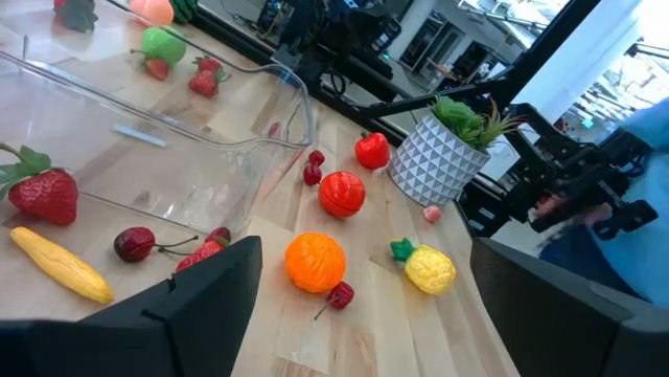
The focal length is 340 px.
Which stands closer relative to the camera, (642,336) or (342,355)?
(642,336)

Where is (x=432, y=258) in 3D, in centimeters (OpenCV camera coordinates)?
(8.9, 6.1, 31.6)

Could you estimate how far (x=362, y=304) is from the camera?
259 millimetres

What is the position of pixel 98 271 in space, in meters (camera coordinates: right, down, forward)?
(-0.124, 0.041, 0.175)

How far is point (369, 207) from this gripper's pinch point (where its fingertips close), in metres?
0.258

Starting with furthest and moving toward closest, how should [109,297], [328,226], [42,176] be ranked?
[328,226], [42,176], [109,297]

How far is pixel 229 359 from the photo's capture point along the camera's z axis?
8.3 centimetres

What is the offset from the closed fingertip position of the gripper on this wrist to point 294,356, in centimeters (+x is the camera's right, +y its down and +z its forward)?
(-3.6, 7.8, 9.1)

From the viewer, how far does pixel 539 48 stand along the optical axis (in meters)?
0.613

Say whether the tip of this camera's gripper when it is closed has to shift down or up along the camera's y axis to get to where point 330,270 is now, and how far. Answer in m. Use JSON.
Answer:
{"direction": "down", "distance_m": 0.036}

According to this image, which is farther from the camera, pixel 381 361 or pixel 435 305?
pixel 435 305

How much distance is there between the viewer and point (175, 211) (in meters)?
0.227

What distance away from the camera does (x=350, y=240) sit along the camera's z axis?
30.5cm

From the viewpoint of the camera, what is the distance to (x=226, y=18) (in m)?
0.534

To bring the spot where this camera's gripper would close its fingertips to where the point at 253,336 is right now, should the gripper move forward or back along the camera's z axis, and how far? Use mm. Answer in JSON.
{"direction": "forward", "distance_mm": 85}

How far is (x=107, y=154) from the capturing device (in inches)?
9.00

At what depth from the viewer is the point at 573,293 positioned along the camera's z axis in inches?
2.68

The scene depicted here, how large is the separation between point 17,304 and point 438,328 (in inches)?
10.79

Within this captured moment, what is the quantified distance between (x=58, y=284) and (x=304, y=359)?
0.134m

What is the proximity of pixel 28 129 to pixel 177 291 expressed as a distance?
222mm

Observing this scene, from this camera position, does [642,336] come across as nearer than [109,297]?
Yes

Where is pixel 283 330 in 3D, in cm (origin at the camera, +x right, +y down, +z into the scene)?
(-3.3, 8.5, 20.8)

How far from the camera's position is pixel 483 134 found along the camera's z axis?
0.494m

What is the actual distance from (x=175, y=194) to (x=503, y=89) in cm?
64.1

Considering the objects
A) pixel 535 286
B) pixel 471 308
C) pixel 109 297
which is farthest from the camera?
pixel 471 308

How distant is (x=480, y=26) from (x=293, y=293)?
145.33 inches

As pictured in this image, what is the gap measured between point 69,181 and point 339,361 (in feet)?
0.632
